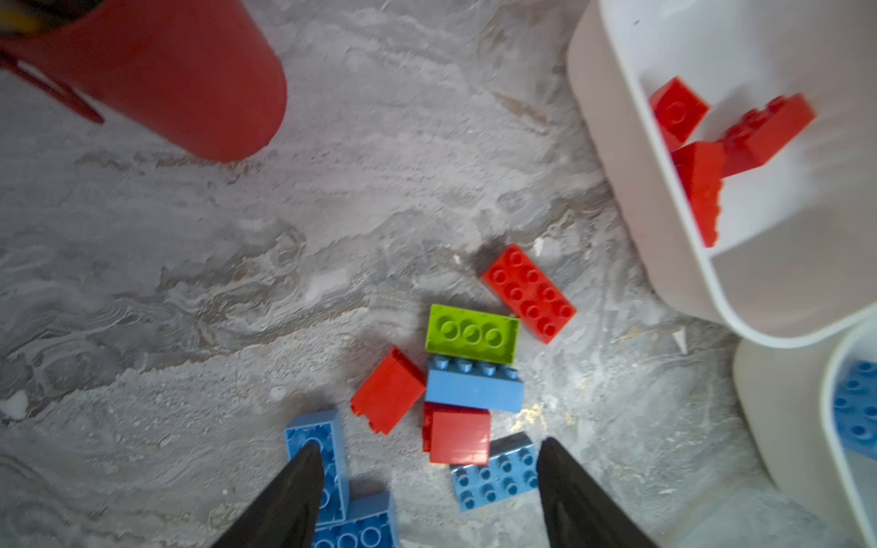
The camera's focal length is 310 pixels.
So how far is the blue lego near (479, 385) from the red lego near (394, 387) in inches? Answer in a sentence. The estimated distance from the red lego near (394, 387) to the blue lego near (479, 385) is 2.2 inches.
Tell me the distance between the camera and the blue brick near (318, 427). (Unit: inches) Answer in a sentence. Measured from the camera, the blue brick near (318, 427) is 8.0 inches away.
